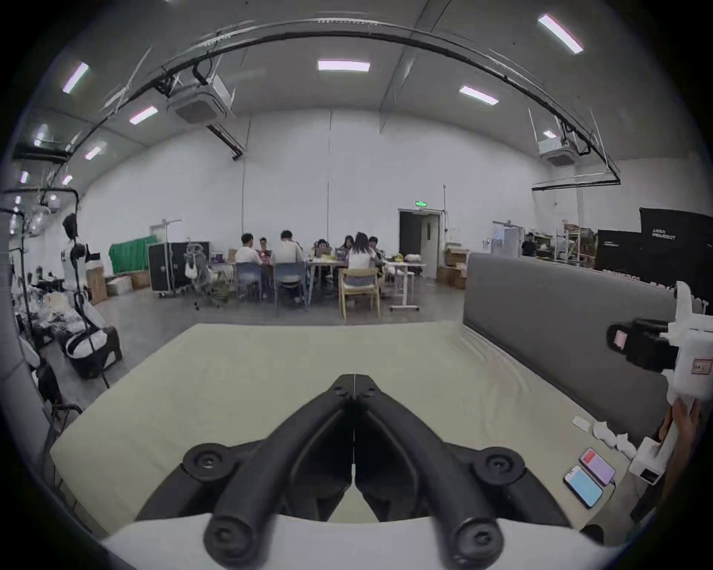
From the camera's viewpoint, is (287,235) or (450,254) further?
(450,254)

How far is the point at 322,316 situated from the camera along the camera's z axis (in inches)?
121.21

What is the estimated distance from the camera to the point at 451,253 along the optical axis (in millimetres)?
5834

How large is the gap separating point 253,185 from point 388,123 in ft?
15.166

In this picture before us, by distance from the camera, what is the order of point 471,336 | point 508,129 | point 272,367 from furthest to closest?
point 508,129 > point 471,336 > point 272,367

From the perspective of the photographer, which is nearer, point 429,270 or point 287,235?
point 287,235

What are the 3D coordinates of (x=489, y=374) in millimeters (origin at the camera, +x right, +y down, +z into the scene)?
(599, 399, 783)

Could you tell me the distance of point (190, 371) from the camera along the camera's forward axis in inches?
29.03

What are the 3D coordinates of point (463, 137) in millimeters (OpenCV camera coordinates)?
(3788, -5293, 5697)

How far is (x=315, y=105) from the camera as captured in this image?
4927mm

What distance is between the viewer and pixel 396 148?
5620mm

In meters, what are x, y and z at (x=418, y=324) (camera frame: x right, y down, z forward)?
(0.432, 0.270, 1.433)

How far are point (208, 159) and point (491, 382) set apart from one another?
26.684 ft

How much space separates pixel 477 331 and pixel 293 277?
2.571 metres

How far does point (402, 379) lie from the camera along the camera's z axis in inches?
32.07

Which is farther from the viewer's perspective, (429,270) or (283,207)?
(429,270)

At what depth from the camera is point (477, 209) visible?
6.310 m

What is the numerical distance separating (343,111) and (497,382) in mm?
7480

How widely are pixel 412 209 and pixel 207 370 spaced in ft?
21.076

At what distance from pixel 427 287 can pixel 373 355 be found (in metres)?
4.818

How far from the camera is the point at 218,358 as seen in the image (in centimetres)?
89.1

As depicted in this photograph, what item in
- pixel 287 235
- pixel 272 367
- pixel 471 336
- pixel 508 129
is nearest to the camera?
pixel 272 367

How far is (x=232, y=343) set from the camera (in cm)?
106.9
